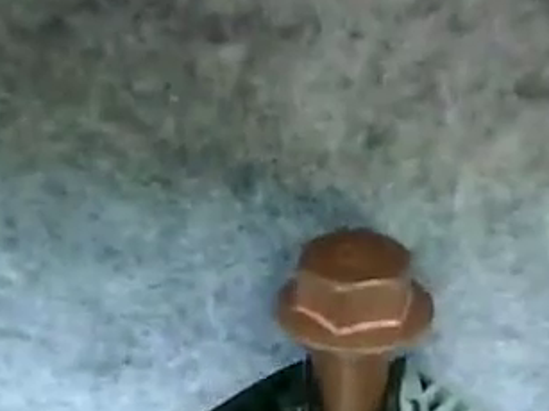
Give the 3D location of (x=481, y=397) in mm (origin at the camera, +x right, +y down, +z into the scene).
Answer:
(30, 28, 112)

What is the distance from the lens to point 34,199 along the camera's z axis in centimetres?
10.9

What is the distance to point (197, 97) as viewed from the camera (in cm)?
10.1

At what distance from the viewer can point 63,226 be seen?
0.360 ft

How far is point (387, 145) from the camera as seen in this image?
0.329 feet

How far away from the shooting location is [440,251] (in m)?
0.105

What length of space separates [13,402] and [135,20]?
60 millimetres

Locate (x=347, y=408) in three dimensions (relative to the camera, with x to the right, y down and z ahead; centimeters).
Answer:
(1.0, 2.7, 10.6)

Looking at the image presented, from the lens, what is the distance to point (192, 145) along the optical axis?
104 millimetres

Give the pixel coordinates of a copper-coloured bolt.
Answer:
[353, 302]

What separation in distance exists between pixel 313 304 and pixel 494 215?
26mm

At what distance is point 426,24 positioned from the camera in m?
0.094

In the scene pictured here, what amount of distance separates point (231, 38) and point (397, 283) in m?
0.035

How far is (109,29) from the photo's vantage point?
10.0 centimetres

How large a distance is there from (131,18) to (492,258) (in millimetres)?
54
